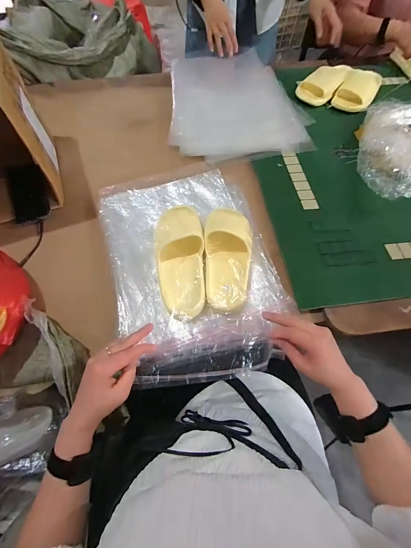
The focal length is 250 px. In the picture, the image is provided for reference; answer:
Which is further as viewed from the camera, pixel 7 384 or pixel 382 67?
pixel 382 67

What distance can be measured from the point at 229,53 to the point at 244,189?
0.53 metres

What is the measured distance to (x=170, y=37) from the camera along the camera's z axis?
6.806 feet

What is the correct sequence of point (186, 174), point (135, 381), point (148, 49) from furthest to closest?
point (148, 49), point (186, 174), point (135, 381)

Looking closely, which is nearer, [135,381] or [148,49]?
[135,381]

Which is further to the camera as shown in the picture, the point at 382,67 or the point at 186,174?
the point at 382,67

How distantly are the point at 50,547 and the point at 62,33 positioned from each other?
165.2 centimetres

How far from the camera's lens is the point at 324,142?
0.74 m

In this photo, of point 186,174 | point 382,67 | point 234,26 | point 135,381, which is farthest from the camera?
point 382,67

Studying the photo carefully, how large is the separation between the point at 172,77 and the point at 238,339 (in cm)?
85.6

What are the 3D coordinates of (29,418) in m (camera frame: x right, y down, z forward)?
(-0.343, 0.282, 0.484)

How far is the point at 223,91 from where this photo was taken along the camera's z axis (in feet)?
2.52

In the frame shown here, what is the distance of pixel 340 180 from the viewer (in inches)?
25.61

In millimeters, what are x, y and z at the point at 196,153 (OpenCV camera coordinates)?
(-27, -355, 722)

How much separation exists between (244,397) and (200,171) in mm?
548

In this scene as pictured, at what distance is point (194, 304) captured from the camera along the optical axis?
450 millimetres

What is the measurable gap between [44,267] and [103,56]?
90.9 centimetres

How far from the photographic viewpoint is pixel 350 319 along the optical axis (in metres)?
0.48

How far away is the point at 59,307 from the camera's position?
0.50m

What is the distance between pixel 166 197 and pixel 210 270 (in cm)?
23.5

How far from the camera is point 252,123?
2.404 ft

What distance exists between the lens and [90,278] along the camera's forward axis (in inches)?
20.52

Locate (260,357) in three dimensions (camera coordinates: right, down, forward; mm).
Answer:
(96, 145, 438)
